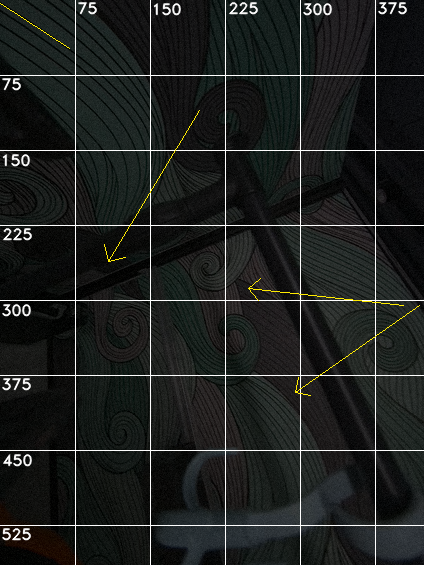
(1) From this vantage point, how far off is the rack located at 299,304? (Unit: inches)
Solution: About 6.0 inches.
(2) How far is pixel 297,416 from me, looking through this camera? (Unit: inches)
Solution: Somewhere near 21.7 inches.
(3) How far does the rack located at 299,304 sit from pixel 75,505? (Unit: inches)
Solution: It comes to 33.1 inches.
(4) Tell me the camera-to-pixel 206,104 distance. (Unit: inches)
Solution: It's roughly 14.5 inches from the lens.
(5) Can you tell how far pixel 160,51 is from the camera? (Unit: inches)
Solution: Estimated at 11.5 inches.
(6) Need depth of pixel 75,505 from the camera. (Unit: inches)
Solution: Pixel 75,505 sits about 25.1 inches away.
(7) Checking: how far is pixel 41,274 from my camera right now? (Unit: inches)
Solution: Around 8.2 inches.
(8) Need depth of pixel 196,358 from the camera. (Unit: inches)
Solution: 25.6 inches.
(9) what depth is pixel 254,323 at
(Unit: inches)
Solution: Roughly 24.8 inches.
